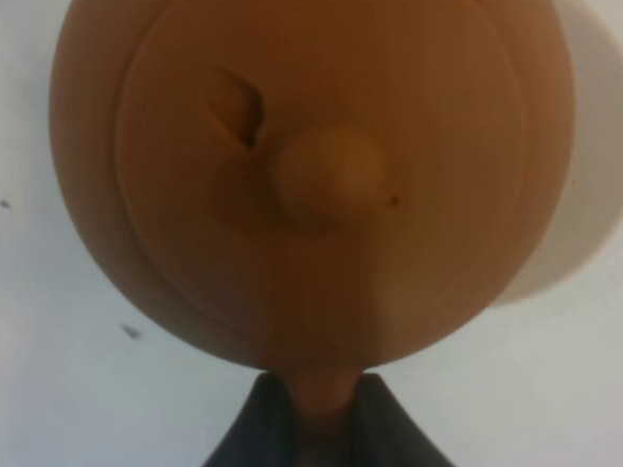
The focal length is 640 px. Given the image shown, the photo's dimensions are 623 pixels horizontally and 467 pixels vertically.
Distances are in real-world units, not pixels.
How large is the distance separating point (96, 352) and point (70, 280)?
3.3 centimetres

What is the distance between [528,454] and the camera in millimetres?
278

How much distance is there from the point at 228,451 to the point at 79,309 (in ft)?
0.580

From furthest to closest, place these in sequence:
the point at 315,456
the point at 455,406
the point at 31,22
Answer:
1. the point at 455,406
2. the point at 31,22
3. the point at 315,456

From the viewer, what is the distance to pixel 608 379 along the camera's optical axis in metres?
0.262

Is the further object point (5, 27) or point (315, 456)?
point (5, 27)

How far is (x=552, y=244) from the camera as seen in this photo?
237 millimetres

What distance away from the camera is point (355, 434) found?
10.1cm

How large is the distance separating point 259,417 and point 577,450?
0.731 feet

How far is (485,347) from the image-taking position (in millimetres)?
260

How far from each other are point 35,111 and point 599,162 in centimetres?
19.3

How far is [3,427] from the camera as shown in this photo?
0.276 metres

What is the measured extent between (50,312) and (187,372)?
0.058 m

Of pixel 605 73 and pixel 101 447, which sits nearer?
pixel 605 73

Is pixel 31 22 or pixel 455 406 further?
pixel 455 406

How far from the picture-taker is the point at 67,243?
23.7 centimetres

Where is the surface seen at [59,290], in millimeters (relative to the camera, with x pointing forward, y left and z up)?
(247, 96, -22)

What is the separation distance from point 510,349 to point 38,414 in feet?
0.647

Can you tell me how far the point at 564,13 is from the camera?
0.204 meters

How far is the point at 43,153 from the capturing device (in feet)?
0.731

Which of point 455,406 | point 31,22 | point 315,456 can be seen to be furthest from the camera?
point 455,406

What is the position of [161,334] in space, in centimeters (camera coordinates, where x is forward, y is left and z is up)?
(25.4, 5.9, -4.0)

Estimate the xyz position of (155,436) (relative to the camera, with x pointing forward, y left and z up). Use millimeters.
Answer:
(275, 67, -87)
